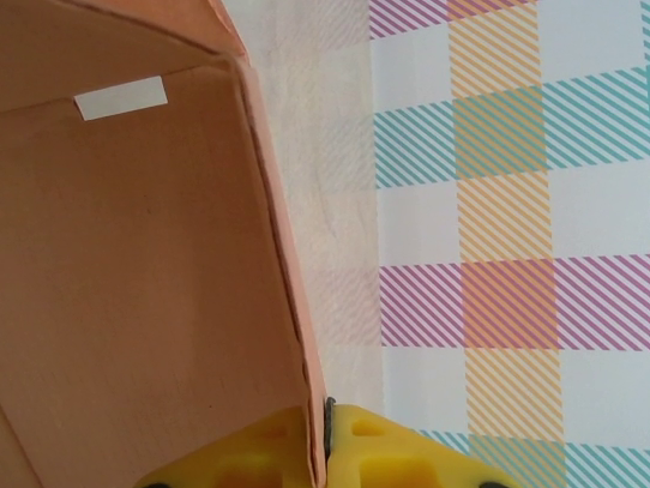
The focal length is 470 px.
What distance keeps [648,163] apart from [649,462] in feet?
0.882

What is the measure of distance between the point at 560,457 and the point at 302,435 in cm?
46.5

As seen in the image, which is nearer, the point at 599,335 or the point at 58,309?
the point at 58,309

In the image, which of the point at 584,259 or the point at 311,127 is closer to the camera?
the point at 311,127

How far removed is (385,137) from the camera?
53.1 centimetres

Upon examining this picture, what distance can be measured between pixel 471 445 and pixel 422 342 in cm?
11.3

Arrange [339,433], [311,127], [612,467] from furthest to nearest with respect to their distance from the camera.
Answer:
[612,467]
[311,127]
[339,433]

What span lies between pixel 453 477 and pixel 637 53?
20.27 inches

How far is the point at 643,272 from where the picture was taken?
0.430m

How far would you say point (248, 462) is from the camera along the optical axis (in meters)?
0.069

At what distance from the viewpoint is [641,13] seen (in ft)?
1.468

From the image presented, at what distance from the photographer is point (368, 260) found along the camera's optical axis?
45.8 cm

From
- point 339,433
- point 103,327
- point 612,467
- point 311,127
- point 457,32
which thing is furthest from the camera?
point 457,32

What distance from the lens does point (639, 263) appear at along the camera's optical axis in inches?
16.98

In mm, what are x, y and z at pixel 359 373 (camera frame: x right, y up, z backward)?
(30, -114, -414)

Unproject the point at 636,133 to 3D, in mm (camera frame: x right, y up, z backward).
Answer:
(288, 102, -441)

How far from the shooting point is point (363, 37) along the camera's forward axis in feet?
1.598

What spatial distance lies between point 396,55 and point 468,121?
0.114 meters

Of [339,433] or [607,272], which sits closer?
[339,433]

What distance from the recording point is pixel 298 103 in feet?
1.100

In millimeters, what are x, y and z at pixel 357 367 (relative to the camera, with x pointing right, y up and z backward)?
(29, -109, -415)

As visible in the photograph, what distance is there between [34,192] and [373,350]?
399 mm

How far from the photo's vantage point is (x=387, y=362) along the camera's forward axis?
1.674 feet
